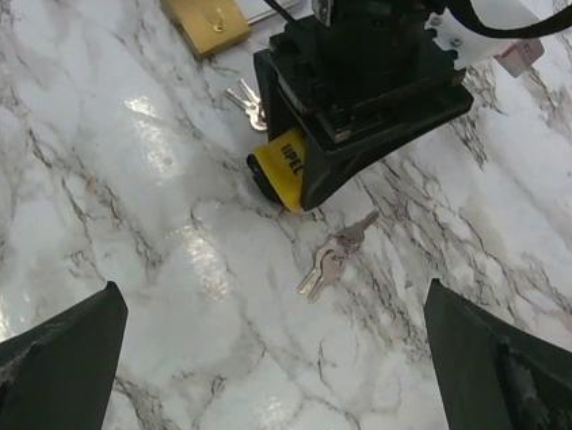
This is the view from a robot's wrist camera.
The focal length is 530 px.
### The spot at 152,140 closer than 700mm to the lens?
yep

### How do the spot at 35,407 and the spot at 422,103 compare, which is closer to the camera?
spot at 35,407

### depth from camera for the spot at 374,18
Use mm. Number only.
247

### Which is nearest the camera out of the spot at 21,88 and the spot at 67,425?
spot at 67,425

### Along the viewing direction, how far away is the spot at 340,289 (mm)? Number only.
370

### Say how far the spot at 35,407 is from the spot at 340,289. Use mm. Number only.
286

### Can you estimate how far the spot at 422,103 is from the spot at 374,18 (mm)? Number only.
69

